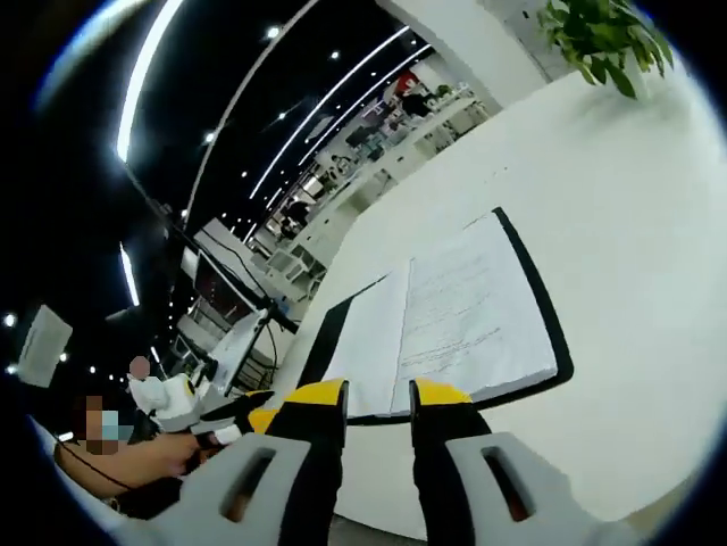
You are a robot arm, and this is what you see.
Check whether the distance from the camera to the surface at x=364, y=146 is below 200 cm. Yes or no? no
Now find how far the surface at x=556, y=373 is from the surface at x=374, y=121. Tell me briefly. Just about 541.9 cm.
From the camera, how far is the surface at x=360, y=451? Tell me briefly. 24.4 cm.
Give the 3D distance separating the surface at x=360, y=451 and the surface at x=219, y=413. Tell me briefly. It comes to 20.2 cm.
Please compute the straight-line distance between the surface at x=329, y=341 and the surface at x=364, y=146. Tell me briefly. approx 559.7 cm
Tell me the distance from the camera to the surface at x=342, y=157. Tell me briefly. It's about 563.1 cm away.
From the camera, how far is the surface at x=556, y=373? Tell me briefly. The surface at x=556, y=373 sits about 15.1 cm away.
